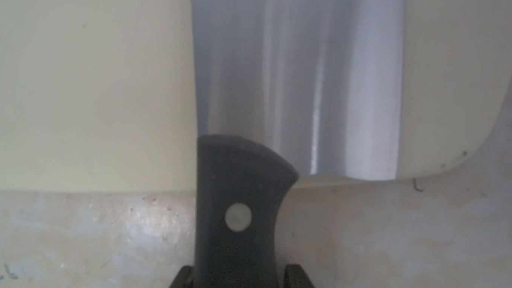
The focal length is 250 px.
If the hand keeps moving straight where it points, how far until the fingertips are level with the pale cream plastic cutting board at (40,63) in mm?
27 millimeters
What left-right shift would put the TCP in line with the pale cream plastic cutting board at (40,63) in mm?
left by 73 millimeters
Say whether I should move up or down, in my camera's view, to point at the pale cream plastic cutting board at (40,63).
up
